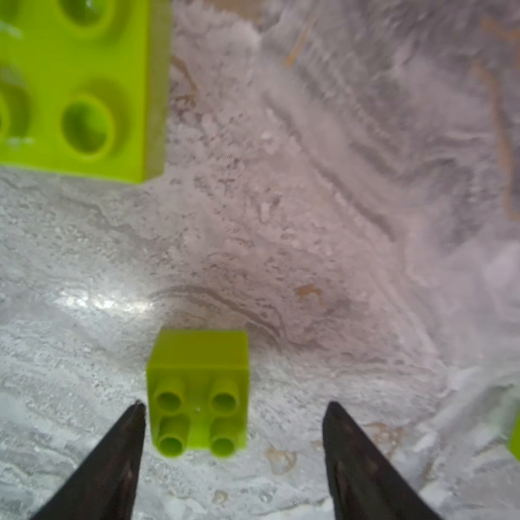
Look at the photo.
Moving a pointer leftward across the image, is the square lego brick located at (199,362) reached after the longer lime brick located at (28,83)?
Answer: no
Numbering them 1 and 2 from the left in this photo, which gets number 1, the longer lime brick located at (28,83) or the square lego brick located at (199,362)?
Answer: the longer lime brick
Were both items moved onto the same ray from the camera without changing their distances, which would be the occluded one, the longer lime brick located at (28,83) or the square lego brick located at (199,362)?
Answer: the square lego brick
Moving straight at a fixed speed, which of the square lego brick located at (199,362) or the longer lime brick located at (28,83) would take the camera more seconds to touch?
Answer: the square lego brick
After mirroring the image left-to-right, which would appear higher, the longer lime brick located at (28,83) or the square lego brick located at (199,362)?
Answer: the longer lime brick
